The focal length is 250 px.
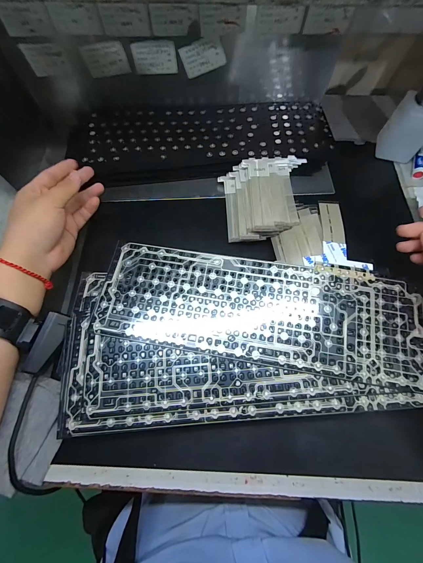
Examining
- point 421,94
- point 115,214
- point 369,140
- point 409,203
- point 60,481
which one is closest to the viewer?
point 60,481

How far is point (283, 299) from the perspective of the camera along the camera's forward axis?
29.0 centimetres

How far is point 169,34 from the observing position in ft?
1.104

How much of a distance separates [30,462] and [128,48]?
523mm

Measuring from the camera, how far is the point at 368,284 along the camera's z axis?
29.1 centimetres

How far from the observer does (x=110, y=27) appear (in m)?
0.324

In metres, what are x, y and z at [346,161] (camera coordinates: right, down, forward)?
(0.264, -0.236, 0.494)

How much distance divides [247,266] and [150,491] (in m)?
0.260

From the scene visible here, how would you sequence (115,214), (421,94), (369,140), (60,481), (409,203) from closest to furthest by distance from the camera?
(60,481) < (421,94) < (409,203) < (369,140) < (115,214)

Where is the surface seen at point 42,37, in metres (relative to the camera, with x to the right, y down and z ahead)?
(-0.227, -0.327, 0.338)

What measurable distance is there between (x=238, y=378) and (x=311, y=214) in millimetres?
230

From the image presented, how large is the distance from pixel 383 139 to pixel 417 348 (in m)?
0.337

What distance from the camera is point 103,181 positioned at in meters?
0.355

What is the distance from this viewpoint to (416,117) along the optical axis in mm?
363

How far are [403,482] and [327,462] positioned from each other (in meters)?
0.080

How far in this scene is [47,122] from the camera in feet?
1.457

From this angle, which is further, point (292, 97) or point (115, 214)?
point (115, 214)

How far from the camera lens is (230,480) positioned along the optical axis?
0.259 m

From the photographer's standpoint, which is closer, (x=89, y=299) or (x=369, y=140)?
(x=89, y=299)

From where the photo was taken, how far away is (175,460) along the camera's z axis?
10.22 inches

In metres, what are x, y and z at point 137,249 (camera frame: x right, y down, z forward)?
(-0.095, -0.041, 0.321)

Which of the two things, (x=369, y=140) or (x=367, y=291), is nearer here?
(x=367, y=291)

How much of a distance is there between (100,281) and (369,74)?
610 millimetres
